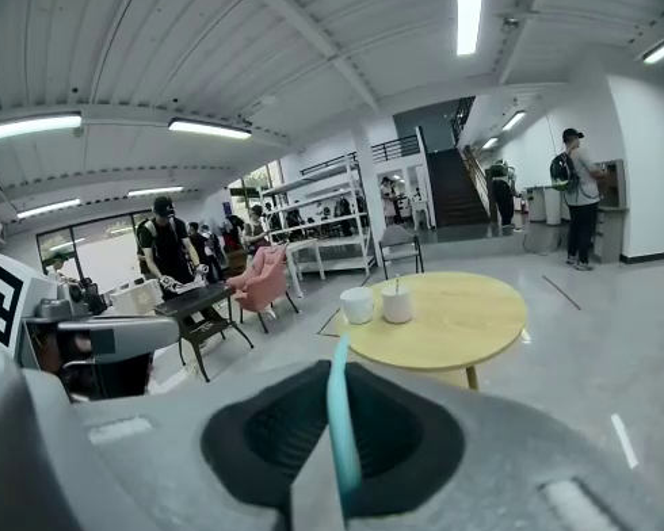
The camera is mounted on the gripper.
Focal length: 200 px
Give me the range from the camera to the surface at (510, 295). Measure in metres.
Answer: 0.525 m
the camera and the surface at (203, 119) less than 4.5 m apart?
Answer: Yes
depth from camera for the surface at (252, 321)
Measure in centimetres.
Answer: 258.4 cm
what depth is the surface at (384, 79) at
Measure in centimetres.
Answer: 232.0 cm
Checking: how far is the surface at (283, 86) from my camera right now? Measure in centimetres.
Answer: 215.4 cm
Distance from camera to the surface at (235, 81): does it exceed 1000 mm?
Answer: Yes
